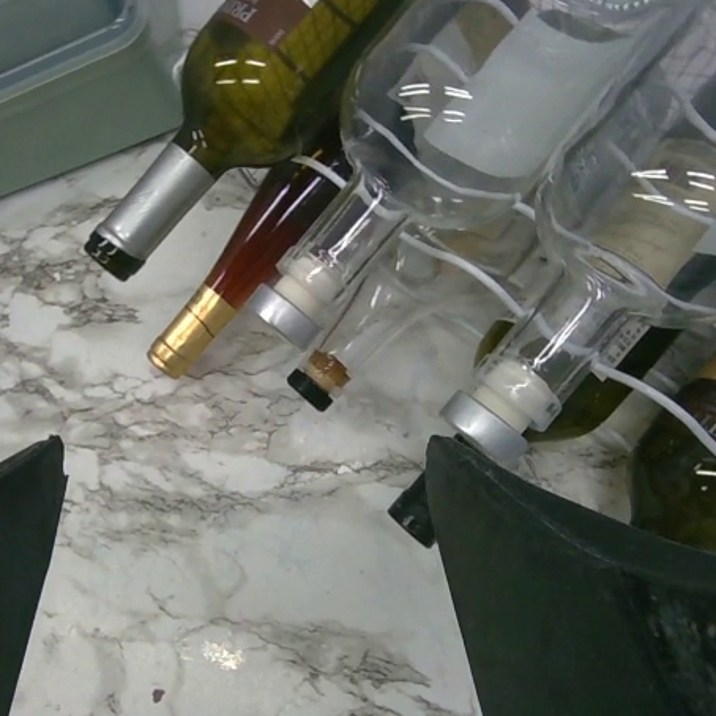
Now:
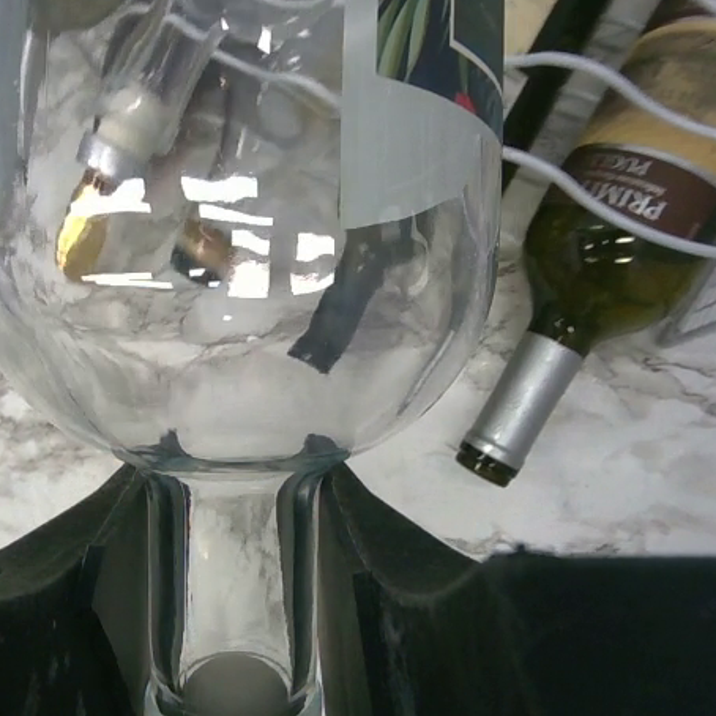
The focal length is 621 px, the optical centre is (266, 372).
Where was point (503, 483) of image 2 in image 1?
hidden
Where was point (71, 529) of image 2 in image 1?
on the gripper
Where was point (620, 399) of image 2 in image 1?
hidden
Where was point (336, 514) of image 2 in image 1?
on the gripper
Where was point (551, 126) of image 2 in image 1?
[673, 340]
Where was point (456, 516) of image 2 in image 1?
hidden
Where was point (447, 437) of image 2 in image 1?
hidden
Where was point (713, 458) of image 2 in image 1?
out of view
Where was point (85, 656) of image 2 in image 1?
on the gripper
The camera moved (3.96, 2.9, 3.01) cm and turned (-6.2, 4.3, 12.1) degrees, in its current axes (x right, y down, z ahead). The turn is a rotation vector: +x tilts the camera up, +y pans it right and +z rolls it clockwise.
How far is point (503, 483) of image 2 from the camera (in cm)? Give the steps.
Same point in image 1: hidden, so can't triangulate
Estimated depth ≈ 28.2 cm
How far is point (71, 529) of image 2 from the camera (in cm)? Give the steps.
Same point in image 1: it moves with the camera, so can't triangulate
Estimated depth ≈ 9.1 cm
